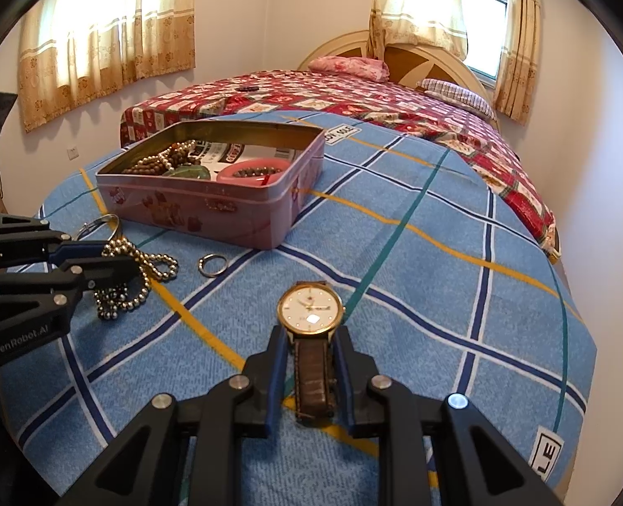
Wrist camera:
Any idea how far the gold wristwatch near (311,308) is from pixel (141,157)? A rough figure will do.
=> around 26 centimeters
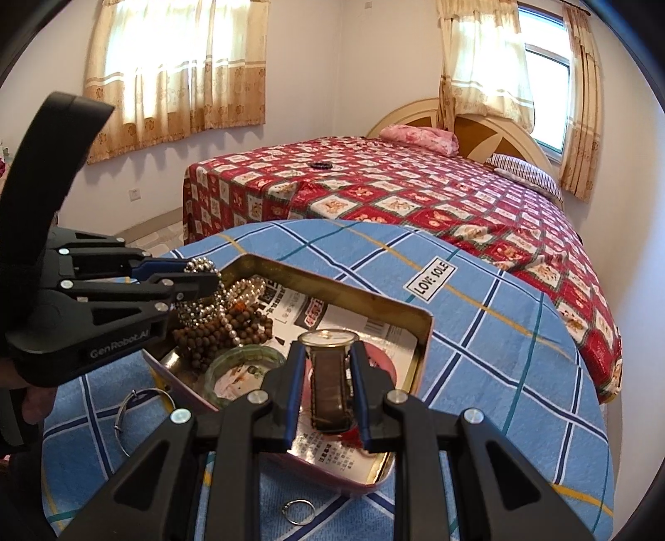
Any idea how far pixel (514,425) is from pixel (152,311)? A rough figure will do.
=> around 27 centimeters
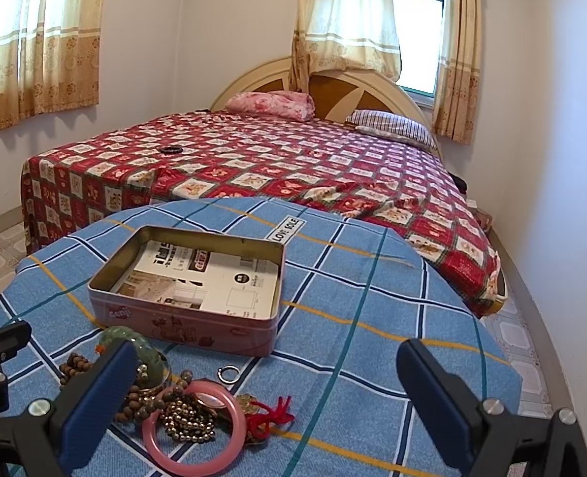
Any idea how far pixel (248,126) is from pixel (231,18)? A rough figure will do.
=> around 151 centimeters
